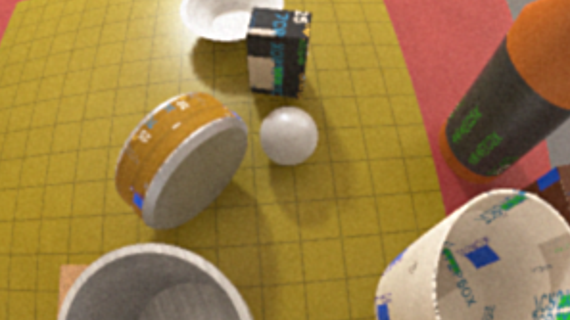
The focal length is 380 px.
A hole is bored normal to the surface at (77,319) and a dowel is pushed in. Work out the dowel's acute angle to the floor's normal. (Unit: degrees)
89
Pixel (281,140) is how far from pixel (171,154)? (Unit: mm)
81
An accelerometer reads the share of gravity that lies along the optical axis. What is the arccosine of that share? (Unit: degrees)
25
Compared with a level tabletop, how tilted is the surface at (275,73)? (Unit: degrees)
90
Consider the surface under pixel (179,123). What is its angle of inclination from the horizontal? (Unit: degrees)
9
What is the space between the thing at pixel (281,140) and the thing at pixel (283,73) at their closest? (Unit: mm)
25
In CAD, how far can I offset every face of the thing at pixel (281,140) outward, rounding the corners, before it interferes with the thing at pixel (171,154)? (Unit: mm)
11
